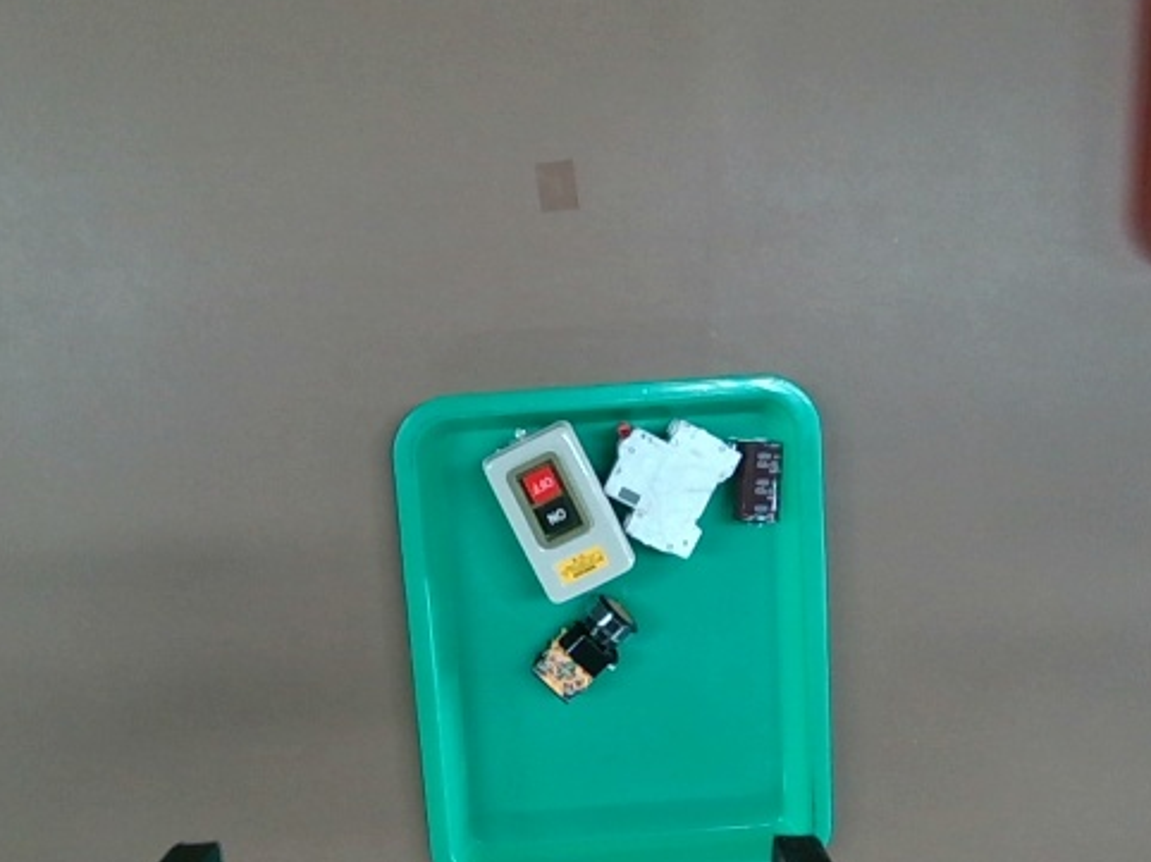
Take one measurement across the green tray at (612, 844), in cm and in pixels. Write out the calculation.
True span ~ 27.0 cm
Edges: (409, 653), (828, 621)
Apparent span = sqrt((828 - 409)**2 + (653 - 621)**2) = 420 px
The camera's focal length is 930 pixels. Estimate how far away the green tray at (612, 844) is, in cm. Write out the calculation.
Depth = focal length * true span / apparent span = 930 * 27.0 / 420 = 59.8 cm
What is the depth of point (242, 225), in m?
0.57
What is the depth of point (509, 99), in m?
0.56
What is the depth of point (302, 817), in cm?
63.0
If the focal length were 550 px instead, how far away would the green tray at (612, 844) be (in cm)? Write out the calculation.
Depth = focal length * true span / apparent span = 550 * 27.0 / 420 = 35.4 cm
